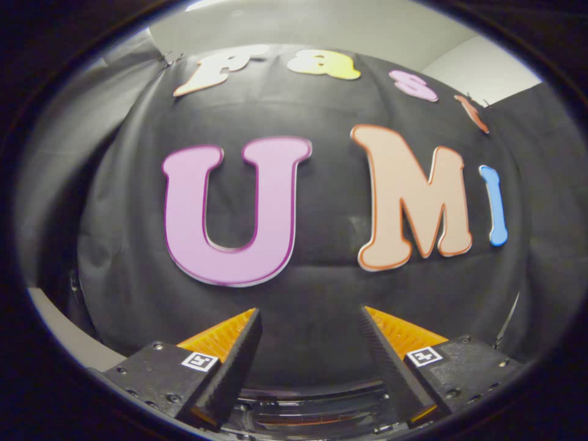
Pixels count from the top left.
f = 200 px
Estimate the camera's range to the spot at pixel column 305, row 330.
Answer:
It's 29.8 cm away.
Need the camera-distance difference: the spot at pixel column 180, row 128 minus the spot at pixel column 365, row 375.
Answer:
It's 9.5 cm farther away.
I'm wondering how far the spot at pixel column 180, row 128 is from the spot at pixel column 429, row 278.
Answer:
65.7 cm
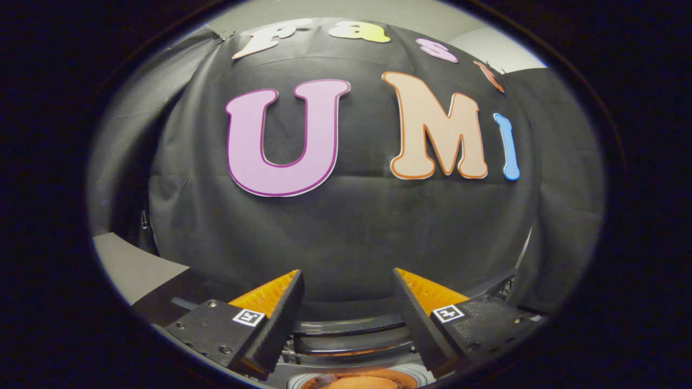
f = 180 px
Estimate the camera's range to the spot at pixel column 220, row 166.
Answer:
It's 33.2 cm away.
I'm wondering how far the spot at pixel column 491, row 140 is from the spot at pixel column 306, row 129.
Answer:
53.1 cm
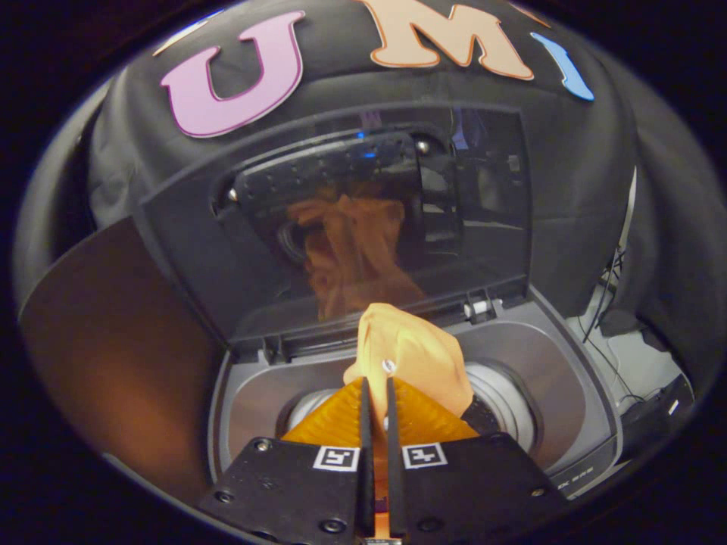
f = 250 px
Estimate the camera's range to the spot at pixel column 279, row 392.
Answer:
It's 22.1 cm away.
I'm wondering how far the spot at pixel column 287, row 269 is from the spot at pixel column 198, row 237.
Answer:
9.1 cm
